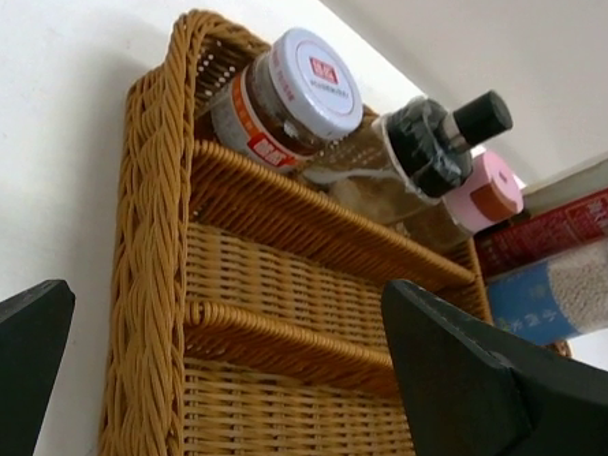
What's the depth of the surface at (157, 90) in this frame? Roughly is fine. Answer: Estimated at 28 cm.
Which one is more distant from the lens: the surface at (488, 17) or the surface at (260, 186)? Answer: Looks like the surface at (488, 17).
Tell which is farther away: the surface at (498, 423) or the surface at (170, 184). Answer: Farther: the surface at (170, 184)
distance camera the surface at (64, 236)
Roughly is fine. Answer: About 25 cm.
